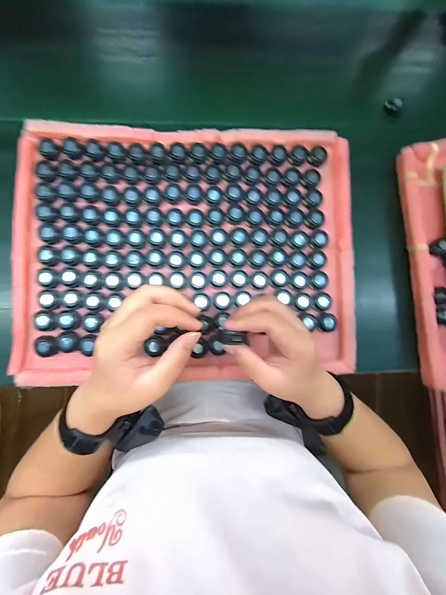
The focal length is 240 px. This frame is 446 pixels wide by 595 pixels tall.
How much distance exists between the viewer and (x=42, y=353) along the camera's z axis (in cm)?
32.6

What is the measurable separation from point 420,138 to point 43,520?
748mm

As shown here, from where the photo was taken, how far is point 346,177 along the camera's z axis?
369mm

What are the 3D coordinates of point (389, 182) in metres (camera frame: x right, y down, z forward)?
(0.286, -0.197, 0.407)

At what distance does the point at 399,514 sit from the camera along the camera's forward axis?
249 mm

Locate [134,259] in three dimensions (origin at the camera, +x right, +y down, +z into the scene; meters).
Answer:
(-0.129, -0.055, 0.345)

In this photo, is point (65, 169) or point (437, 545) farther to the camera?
point (65, 169)

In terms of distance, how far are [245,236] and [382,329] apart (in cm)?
29.4

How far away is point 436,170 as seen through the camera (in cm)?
37.9

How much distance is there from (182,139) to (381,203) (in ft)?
1.171

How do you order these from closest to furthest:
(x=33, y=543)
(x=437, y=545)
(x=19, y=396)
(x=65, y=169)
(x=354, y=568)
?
1. (x=354, y=568)
2. (x=33, y=543)
3. (x=437, y=545)
4. (x=65, y=169)
5. (x=19, y=396)

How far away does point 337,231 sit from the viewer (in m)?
0.368

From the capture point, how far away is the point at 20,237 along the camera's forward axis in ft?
1.122

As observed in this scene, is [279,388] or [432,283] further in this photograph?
[432,283]

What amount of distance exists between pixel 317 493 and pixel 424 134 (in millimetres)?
561

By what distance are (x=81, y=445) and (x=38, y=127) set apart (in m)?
0.429

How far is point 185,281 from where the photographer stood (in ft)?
1.140

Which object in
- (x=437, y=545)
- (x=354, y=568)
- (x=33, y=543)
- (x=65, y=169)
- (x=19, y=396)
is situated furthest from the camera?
(x=19, y=396)

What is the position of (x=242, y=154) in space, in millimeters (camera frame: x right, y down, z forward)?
(29, -218, 363)

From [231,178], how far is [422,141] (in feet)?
1.095

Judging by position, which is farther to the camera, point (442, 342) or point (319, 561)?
point (442, 342)

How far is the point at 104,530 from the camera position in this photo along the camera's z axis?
191mm

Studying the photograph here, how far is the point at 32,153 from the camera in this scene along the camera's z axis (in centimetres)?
34.9
